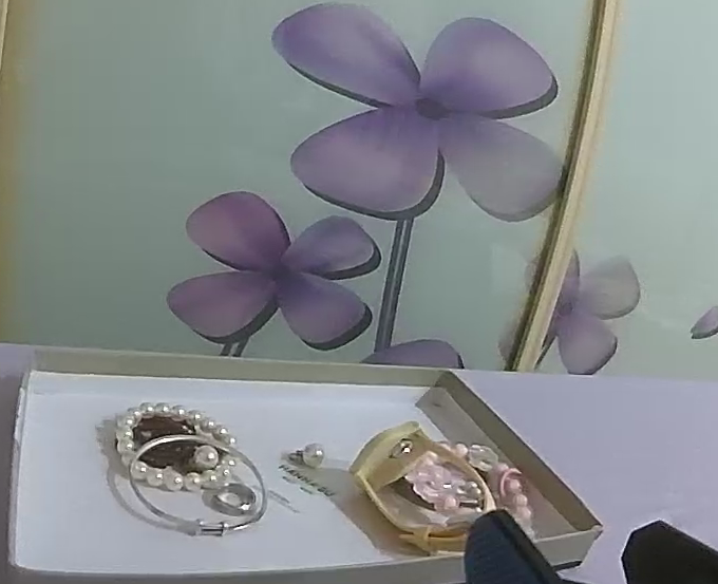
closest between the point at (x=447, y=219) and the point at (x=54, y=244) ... The point at (x=54, y=244)
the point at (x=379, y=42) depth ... 775 millimeters
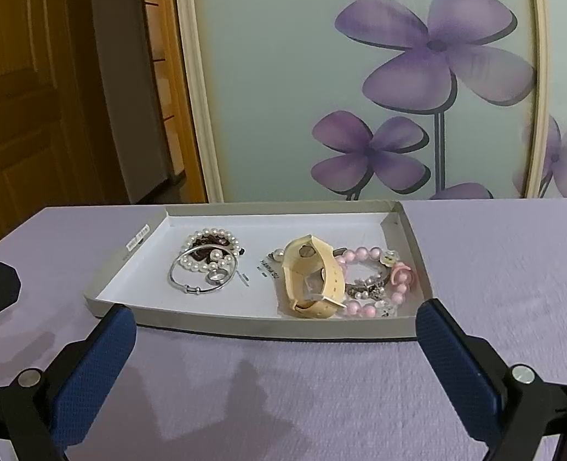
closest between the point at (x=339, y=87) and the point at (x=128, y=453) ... The point at (x=128, y=453)
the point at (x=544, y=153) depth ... 637 millimeters
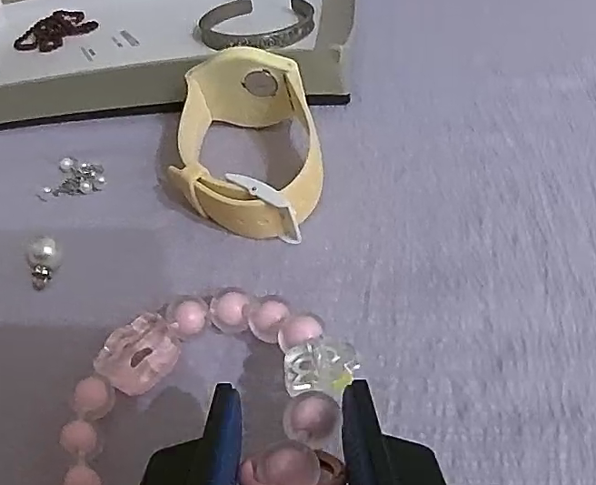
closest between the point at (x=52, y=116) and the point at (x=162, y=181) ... The point at (x=162, y=181)
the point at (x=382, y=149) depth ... 220 millimeters
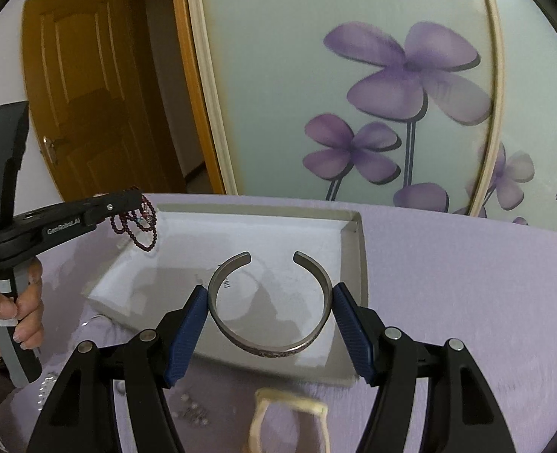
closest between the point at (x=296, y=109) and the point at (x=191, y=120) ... The point at (x=296, y=109)
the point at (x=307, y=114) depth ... 563 millimeters
